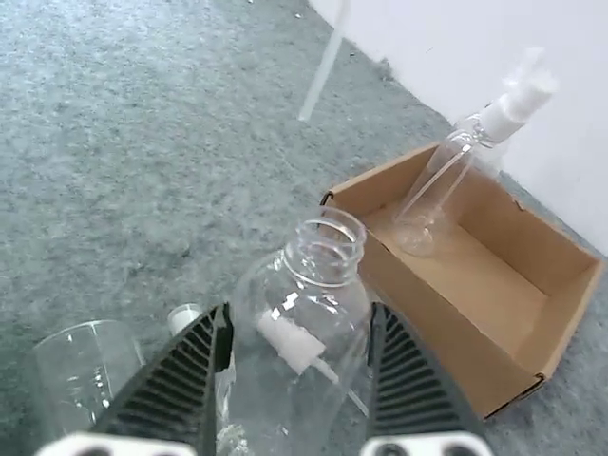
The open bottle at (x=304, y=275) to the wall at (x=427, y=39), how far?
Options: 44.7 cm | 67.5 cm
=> 44.7 cm
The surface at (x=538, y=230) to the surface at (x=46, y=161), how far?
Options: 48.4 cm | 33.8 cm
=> 33.8 cm
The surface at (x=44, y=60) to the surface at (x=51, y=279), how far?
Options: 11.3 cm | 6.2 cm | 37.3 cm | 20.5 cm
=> 20.5 cm
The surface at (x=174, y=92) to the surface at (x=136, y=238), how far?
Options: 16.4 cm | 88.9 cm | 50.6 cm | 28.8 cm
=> 16.4 cm
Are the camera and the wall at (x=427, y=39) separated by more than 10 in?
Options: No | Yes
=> Yes
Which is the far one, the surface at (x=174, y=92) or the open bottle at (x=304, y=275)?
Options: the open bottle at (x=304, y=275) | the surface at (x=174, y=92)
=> the surface at (x=174, y=92)
